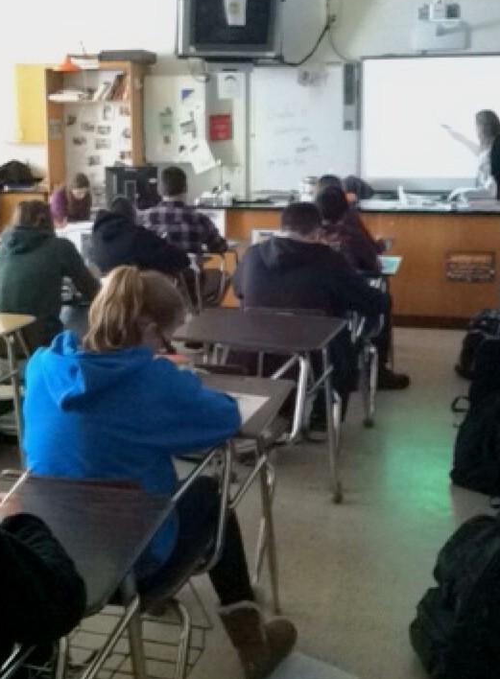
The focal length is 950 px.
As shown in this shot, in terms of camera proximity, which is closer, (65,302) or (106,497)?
(106,497)

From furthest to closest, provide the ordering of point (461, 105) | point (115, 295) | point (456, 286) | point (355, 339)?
point (461, 105)
point (456, 286)
point (355, 339)
point (115, 295)

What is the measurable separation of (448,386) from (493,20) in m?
3.99

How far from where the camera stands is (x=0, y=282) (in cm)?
428

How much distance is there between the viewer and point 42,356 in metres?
2.05

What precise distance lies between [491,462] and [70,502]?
2.24m

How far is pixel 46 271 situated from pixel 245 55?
13.7 ft

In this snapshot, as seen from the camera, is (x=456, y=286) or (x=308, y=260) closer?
(x=308, y=260)

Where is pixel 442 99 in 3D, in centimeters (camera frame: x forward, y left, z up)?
(798, -162, 202)

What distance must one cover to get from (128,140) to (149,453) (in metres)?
6.96

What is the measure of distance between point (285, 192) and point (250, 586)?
575 cm

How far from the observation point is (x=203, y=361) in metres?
3.85

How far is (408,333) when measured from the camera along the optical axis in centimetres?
648

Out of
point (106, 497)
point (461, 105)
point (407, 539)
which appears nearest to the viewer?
point (106, 497)

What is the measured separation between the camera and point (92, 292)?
4.31 meters

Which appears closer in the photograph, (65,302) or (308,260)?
(308,260)

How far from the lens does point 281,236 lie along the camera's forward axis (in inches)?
153

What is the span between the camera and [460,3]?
782cm

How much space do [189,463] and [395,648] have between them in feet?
4.10

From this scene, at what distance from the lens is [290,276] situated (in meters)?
3.82

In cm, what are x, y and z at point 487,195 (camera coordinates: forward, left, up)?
(678, -169, 103)

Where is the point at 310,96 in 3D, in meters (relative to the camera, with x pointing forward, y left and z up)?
(8.23, -0.52, 2.11)

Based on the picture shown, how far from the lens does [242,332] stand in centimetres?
322
